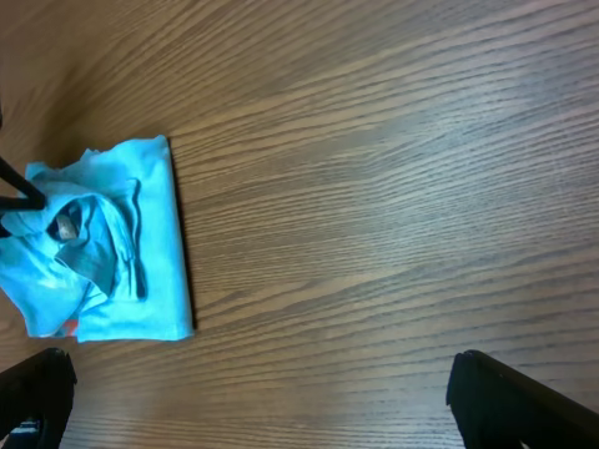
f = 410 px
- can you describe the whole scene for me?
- a brown surface with a wood grain fills most of the view. there's a bright blue cloth on the left, partly folded and bunched up, with a dark object reaching in over it from the left edge. black gripper parts show in the two bottom corners.
- How far apart are the point at (x=597, y=303) and the spot at (x=115, y=250) in real space, point to point? Answer in a sentence.
- The direct distance between the point at (x=597, y=303) and the spot at (x=115, y=250) works out to 0.386 metres.
- the point at (x=442, y=116) or the spot at (x=115, y=250) nearer to camera
Answer in a sentence.
- Comparing the point at (x=442, y=116) and the spot at (x=115, y=250), the smaller distance from the camera belongs to the point at (x=442, y=116).
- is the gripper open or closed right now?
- looks wide open
- Estimate the distance between the camera and the point at (x=524, y=362). Answer in a sentence.
- From the viewpoint of this photo, the point at (x=524, y=362) is 0.280 metres away.
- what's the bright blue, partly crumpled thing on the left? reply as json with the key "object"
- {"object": "cloth"}
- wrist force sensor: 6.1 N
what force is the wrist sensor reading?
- the wrist force sensor reads 6.1 N.
